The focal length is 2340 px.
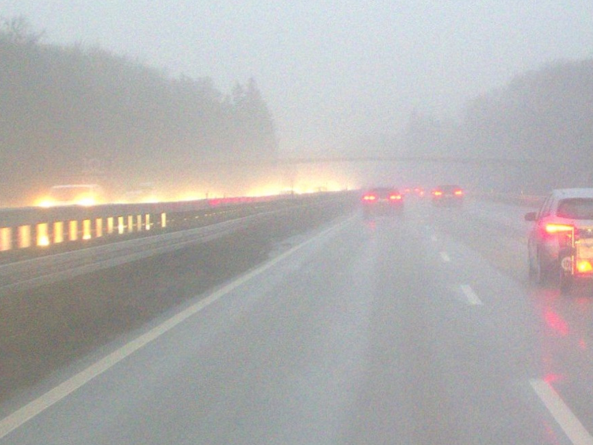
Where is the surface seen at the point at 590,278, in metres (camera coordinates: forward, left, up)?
(31.77, -4.00, -0.76)

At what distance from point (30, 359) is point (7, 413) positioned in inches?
128

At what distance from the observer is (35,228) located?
83.7ft

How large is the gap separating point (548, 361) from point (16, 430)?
1812 cm

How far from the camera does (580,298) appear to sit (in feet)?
104

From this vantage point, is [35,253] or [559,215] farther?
[559,215]

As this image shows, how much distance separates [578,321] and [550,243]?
1125 millimetres

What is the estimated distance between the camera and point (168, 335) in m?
23.6

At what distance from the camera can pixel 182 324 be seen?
973 inches

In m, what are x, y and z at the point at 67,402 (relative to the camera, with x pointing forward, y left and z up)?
(16.32, 1.58, -1.24)

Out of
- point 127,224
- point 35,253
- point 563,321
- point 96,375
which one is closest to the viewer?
point 96,375

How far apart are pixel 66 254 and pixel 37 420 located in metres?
12.7

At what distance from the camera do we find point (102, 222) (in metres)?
31.0

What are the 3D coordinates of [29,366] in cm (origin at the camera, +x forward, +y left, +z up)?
(1908, 216, -116)

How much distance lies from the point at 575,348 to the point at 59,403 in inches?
644

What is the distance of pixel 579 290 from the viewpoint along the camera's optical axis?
31742 millimetres

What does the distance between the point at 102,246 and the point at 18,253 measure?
649 centimetres

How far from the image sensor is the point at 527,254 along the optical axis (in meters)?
31.9

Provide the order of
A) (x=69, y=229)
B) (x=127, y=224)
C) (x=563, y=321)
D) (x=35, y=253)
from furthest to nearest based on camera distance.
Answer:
(x=127, y=224) > (x=563, y=321) > (x=69, y=229) > (x=35, y=253)

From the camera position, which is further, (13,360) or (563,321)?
(563,321)

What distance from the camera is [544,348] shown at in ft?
104

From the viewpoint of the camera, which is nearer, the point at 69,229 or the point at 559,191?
the point at 69,229

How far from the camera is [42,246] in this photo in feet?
83.6
